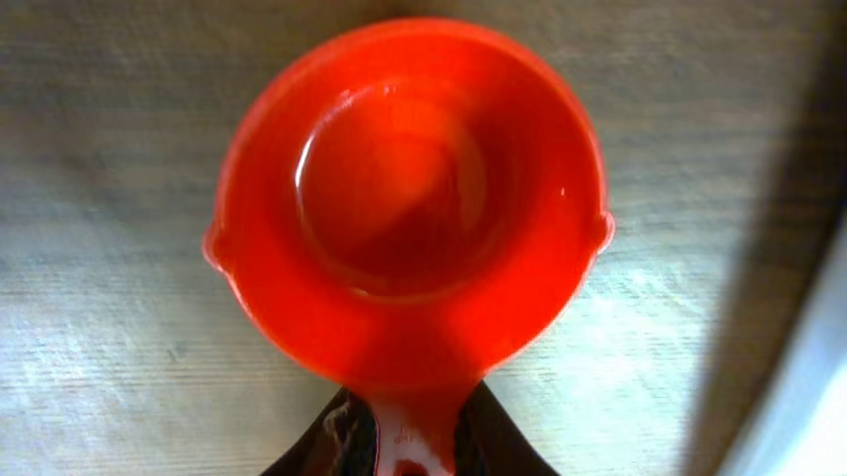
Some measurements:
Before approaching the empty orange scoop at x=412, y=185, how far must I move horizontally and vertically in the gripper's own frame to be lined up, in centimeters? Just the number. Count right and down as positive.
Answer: (-0.2, -4.3)
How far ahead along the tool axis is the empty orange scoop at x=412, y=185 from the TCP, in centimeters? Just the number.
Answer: 1.2
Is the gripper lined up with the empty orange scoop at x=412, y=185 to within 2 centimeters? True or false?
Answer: false
